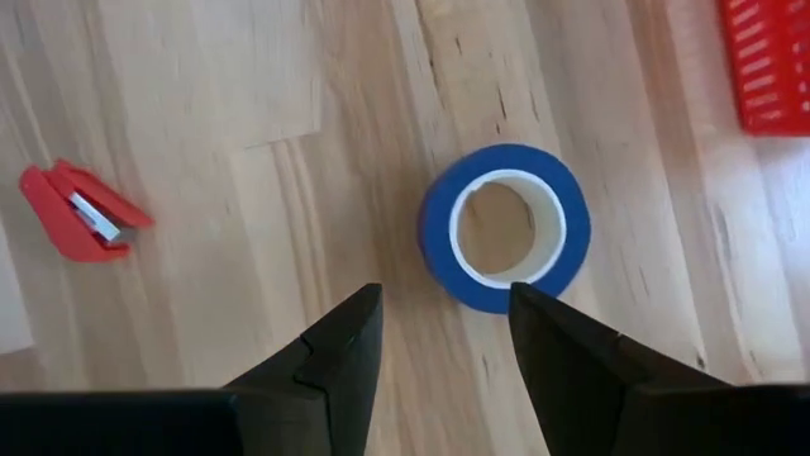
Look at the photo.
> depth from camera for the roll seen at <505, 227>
Measured from the camera, the roll seen at <505, 227> is 6.7 inches away.
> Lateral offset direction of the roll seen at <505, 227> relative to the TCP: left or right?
To line up with the roll seen at <505, 227>, the gripper must shift right.
